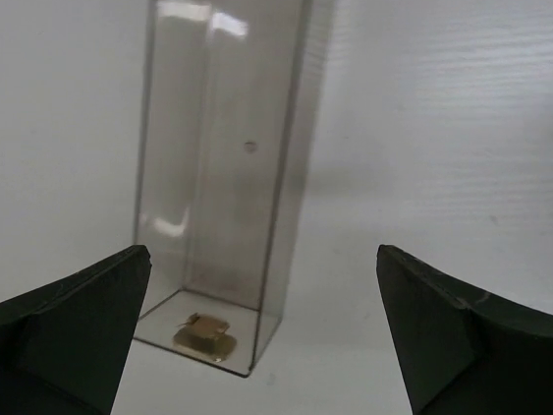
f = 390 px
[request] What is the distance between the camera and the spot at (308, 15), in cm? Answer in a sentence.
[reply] In camera coordinates, the spot at (308, 15) has a depth of 22.1 centimetres.
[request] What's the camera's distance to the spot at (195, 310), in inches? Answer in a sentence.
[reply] The spot at (195, 310) sits 10.0 inches from the camera.
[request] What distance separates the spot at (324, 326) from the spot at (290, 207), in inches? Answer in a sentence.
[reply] The segment joining the spot at (324, 326) and the spot at (290, 207) has a length of 3.2 inches.
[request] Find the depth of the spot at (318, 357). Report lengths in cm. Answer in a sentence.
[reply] The distance from the camera to the spot at (318, 357) is 25.5 centimetres.
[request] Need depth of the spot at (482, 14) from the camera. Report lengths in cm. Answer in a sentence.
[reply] From the viewpoint of this photo, the spot at (482, 14) is 19.7 centimetres away.
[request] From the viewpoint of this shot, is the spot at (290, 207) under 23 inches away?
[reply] Yes
